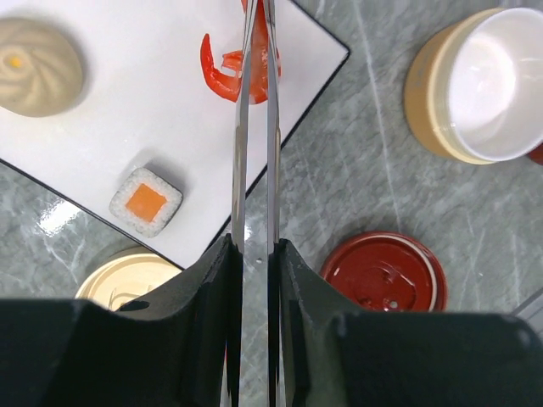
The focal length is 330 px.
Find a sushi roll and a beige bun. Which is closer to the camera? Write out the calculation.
Sushi roll: pixel (146, 201), depth ≈ 23.5 cm
Beige bun: pixel (38, 55), depth ≈ 19.6 cm
Compare the depths: 19.6 < 23.5
Closer: beige bun
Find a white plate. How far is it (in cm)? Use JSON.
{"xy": [127, 119], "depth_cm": 24.2}
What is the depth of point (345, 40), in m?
0.270
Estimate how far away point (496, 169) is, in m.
0.329
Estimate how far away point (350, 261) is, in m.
0.303
